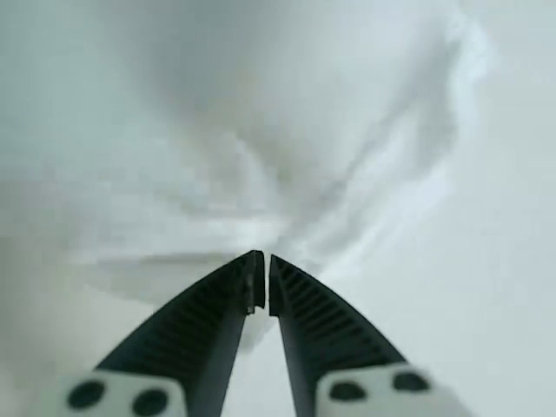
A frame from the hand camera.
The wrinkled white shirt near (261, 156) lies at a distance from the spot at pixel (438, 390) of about 9.6 cm.
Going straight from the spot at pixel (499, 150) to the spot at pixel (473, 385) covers 11.7 cm.
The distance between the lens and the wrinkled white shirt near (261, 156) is 14.4 cm.
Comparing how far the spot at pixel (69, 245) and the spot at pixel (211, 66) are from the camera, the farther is the spot at pixel (69, 245).
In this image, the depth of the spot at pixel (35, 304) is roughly 17.5 cm.
